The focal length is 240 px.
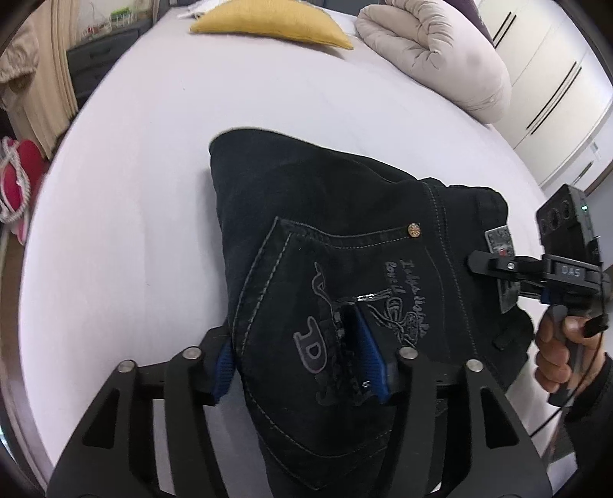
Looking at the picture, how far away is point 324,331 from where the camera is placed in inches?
4.07

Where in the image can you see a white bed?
[161, 161]

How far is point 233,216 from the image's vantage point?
124 mm

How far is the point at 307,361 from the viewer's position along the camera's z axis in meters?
0.095

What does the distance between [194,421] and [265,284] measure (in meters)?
0.068

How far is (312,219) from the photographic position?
135 mm

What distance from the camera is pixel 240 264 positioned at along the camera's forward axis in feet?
0.357

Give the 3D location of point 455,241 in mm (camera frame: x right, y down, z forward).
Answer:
(128, -7, 166)

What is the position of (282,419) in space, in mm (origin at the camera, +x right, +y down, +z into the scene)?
(-8, 70, 80)

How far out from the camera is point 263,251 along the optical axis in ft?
0.370

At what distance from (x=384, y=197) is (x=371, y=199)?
0.013 metres

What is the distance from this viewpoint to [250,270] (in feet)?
0.350

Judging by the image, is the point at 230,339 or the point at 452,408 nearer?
the point at 452,408

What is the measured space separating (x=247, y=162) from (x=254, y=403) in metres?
0.135

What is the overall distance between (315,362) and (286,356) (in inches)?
0.54

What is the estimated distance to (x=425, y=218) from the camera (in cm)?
17.0

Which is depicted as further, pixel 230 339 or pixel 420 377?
pixel 230 339

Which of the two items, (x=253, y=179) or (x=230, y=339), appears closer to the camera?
(x=230, y=339)
